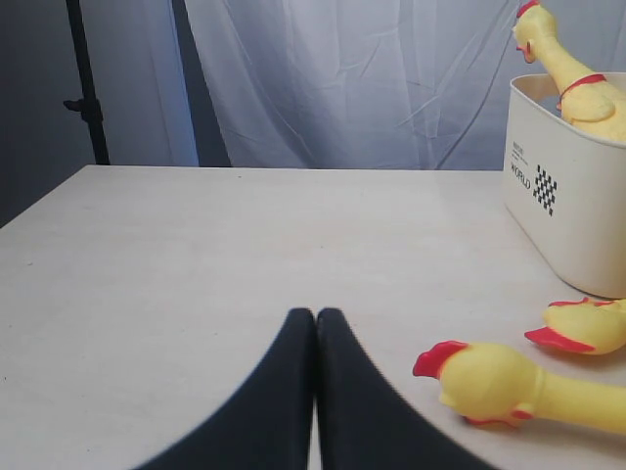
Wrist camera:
the gripped rubber chicken seen at (492, 384) offset from the gripper tips along pointing direction (cm)	14
planar TCP move to the gripped rubber chicken seen at (492, 384) (cm)	right: 11; down: 13
